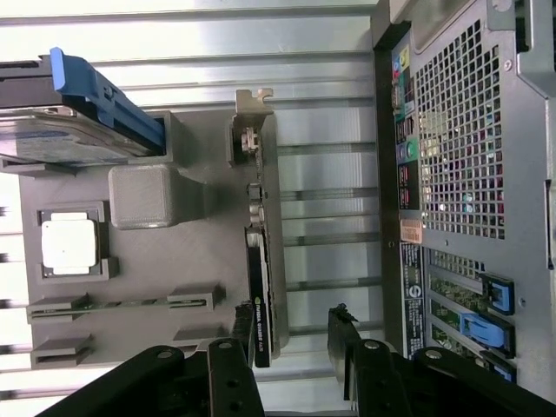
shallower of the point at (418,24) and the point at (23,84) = The point at (23,84).
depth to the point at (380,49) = 279 mm.
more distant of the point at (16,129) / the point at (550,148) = The point at (16,129).
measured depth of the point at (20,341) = 292 mm.
